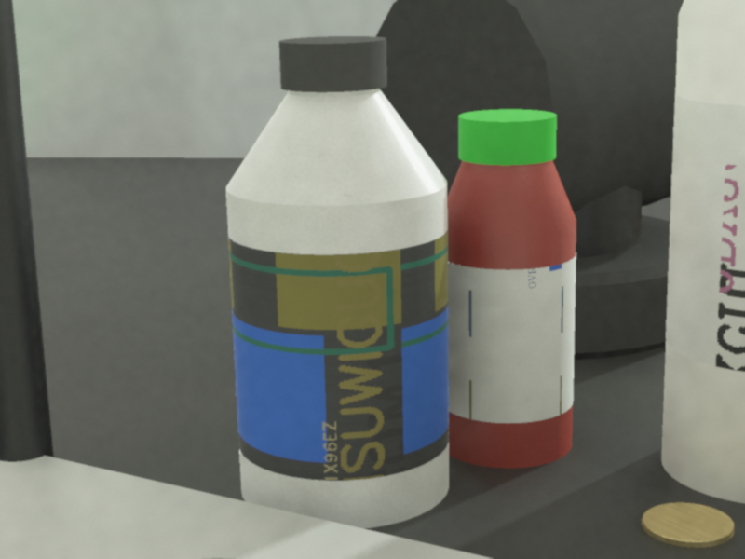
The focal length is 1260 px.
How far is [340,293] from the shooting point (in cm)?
33.9

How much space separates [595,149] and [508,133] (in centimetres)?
11.8

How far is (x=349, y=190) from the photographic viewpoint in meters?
0.335

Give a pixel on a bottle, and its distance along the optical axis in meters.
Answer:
(509,293), 0.382 meters

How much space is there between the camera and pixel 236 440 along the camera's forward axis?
1.391 ft

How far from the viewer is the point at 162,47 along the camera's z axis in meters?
1.002

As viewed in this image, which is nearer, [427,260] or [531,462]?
[427,260]

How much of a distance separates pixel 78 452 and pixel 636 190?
254mm

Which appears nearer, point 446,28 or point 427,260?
point 427,260

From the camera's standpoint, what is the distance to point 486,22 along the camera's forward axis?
0.480 meters

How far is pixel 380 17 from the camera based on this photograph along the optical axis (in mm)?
971

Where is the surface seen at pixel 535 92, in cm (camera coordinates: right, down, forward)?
(6.0, -6.9, 46.8)

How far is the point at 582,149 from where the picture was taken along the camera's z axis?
48.0 cm

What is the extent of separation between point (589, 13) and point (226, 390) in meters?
0.201

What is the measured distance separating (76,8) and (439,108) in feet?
1.902

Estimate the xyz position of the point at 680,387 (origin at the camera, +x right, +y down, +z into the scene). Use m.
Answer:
(0.092, 0.032, 0.377)

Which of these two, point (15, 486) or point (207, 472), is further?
point (207, 472)

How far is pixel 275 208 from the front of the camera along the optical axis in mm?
337
